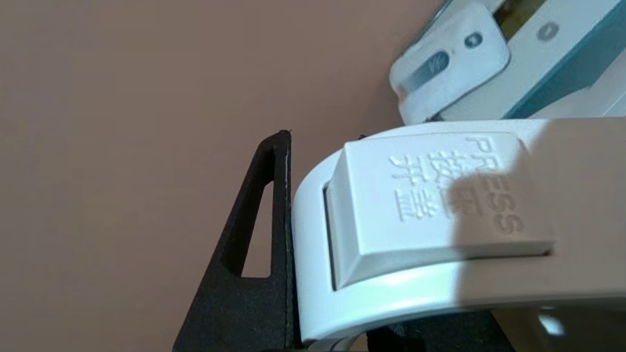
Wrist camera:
Not the pixel distance, the real one: how far is the spot at (371, 25) from the spot at (40, 22)? I need it in m.
0.230
how far away is the spot at (40, 22) from the camera in this shot
I need it in m.
0.253
Who is nearer to the camera, the spot at (138, 274) or the spot at (38, 199)?
spot at (38, 199)
Compared with the spot at (56, 285), is the spot at (210, 118) farther from the camera? Yes or no?
No.
